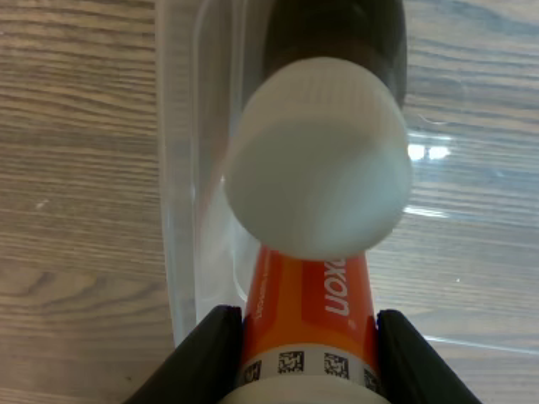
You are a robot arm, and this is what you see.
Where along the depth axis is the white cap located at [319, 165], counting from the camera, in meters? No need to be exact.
About 0.07 m
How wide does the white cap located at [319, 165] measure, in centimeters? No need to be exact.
About 3 cm
